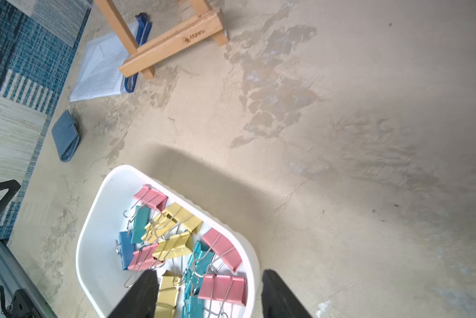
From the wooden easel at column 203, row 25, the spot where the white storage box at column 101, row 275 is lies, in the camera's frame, 5.8 in to the left, 12.9 in down and 0.4 in forward.
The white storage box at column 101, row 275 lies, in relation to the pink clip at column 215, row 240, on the left side of it in the image.
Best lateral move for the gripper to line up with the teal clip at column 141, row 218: left.
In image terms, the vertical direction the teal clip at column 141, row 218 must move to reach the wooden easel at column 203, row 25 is up.
